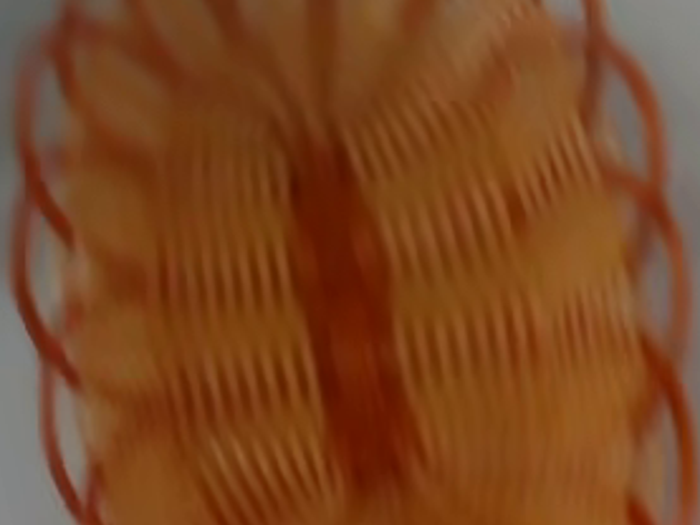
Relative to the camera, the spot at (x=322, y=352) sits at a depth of 31.7 centimetres.
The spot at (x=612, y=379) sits 29.2 centimetres from the camera.
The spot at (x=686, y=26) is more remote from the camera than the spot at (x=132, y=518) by 5.8 centimetres.
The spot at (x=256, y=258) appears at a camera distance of 32.0 centimetres.
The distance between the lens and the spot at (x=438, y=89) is 32.6 centimetres.
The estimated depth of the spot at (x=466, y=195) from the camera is 32.0 centimetres.
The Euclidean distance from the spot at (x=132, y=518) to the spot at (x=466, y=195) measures 9.6 centimetres.
